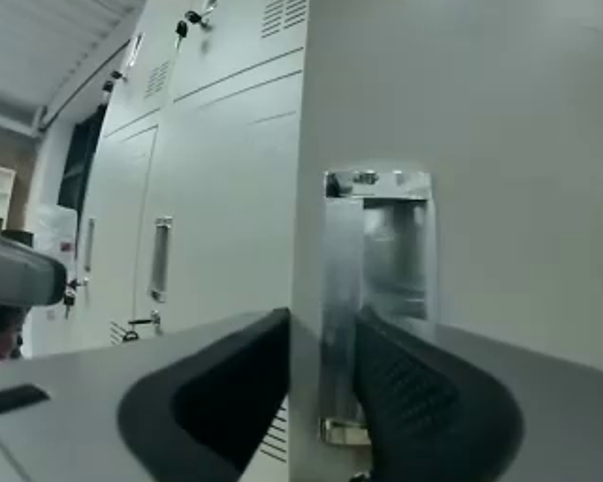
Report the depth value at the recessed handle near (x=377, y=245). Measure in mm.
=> Approximately 116 millimetres.
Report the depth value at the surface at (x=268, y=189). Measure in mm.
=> Approximately 264 millimetres.
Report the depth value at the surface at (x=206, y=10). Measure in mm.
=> Approximately 371 millimetres.
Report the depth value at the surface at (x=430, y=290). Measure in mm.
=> Approximately 116 millimetres.
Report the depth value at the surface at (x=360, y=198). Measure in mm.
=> Approximately 114 millimetres.
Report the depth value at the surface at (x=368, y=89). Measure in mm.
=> Approximately 111 millimetres.
